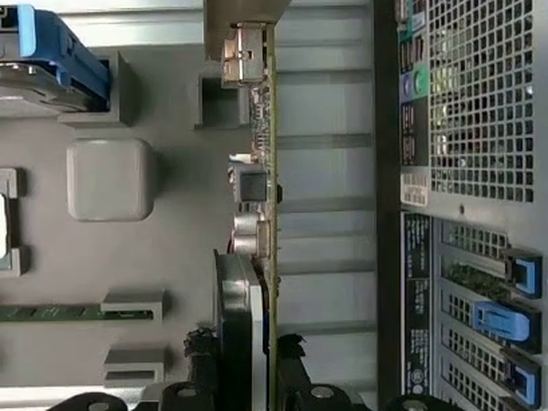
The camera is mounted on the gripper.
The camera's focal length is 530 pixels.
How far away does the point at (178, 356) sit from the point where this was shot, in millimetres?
It's roughly 327 mm from the lens.
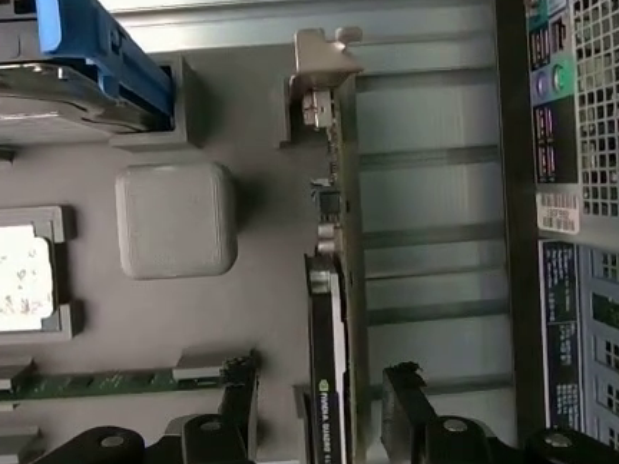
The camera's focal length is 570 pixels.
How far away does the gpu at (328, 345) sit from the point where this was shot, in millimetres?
It's roughly 210 mm from the lens.
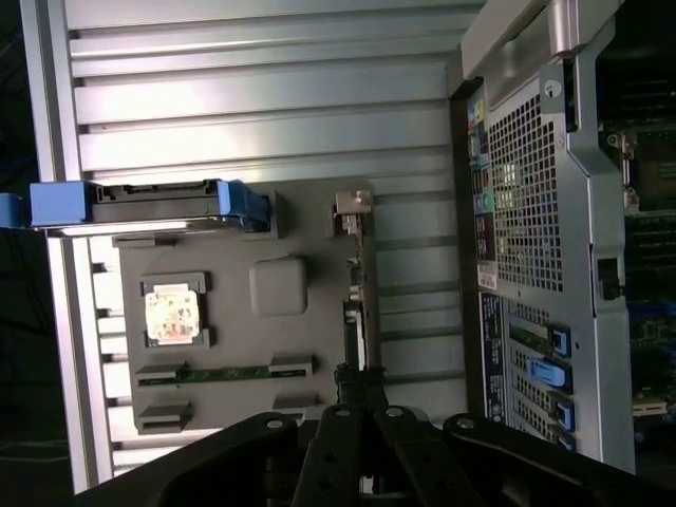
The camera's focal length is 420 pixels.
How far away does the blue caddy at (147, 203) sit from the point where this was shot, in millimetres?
It's roughly 205 mm from the lens.
